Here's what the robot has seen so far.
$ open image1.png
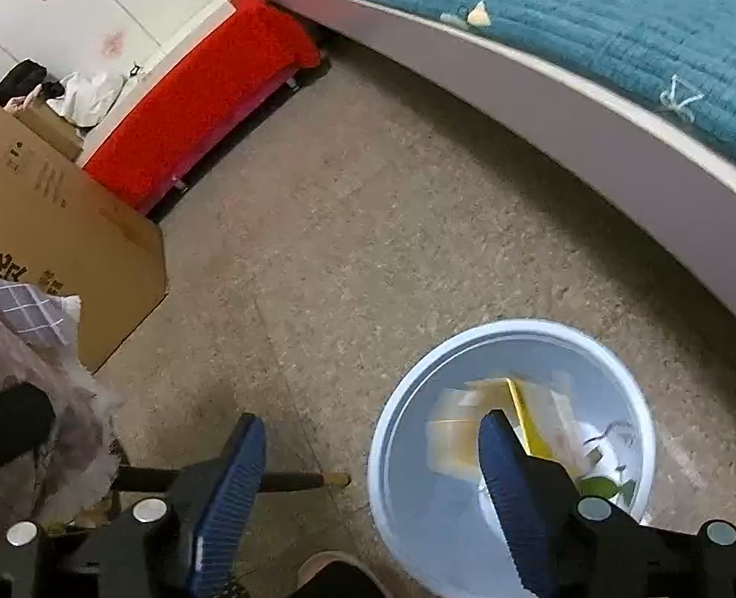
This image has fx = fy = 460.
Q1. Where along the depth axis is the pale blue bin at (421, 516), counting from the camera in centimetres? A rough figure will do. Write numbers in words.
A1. Forty-three centimetres

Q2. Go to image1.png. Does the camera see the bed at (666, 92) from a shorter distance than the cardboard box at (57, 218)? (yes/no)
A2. Yes

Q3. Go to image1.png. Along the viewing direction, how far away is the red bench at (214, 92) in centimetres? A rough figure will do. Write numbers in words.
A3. One hundred twenty-six centimetres

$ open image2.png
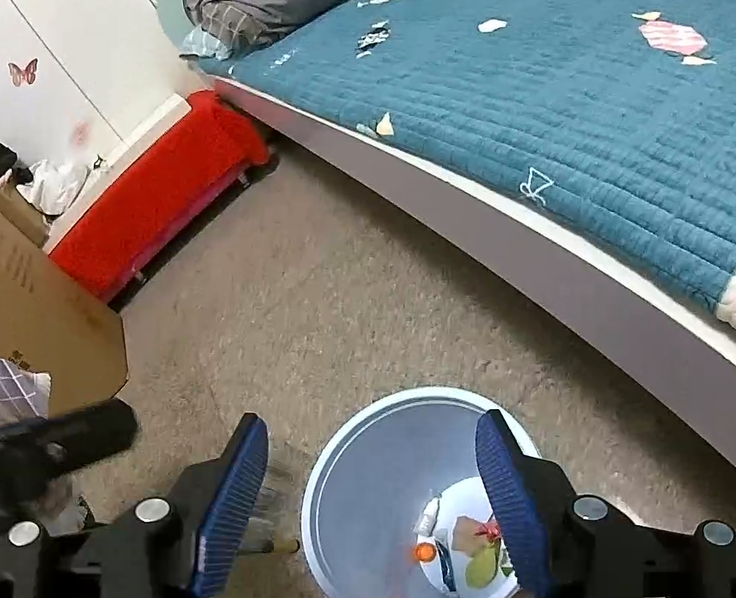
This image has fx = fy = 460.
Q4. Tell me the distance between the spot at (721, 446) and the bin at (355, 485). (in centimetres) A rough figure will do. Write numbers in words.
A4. Thirty-nine centimetres

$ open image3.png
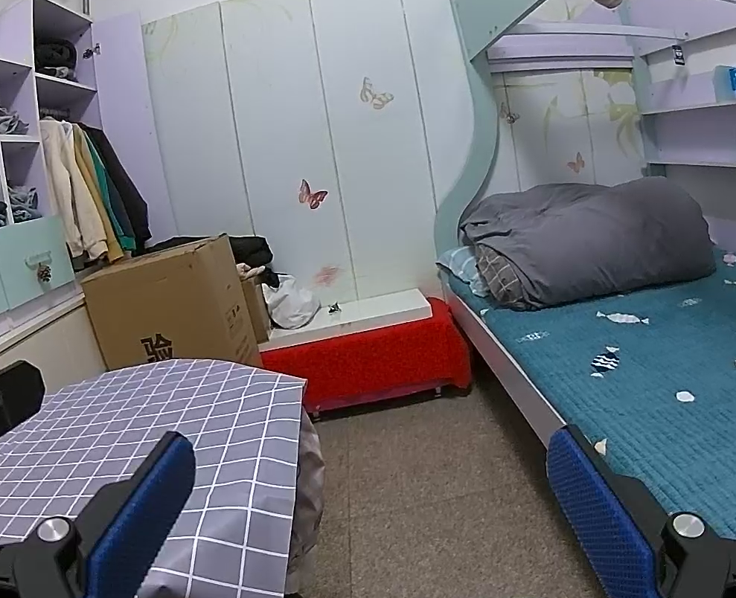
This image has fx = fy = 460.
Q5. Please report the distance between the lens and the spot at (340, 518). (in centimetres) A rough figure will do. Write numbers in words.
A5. One hundred twenty-seven centimetres

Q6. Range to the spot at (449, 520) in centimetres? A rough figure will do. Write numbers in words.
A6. One hundred eighteen centimetres

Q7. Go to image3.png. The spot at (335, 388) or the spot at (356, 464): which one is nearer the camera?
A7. The spot at (356, 464)

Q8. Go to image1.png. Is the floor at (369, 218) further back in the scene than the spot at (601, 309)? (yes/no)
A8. Yes

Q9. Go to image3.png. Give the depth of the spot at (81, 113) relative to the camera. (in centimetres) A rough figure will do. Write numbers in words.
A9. One hundred sixty-eight centimetres

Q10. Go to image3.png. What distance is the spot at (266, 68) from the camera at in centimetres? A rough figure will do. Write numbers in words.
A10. One hundred eighty centimetres

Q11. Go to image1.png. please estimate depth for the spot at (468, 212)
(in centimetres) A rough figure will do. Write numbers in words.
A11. Eighty-two centimetres

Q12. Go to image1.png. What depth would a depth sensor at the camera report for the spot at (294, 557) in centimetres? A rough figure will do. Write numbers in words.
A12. Sixty-eight centimetres

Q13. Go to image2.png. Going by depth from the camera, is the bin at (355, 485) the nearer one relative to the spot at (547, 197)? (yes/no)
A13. No

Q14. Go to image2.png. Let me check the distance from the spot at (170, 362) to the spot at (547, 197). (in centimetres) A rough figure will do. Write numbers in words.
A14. One hundred twelve centimetres

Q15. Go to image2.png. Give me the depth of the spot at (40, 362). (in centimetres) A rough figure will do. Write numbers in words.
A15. One hundred five centimetres

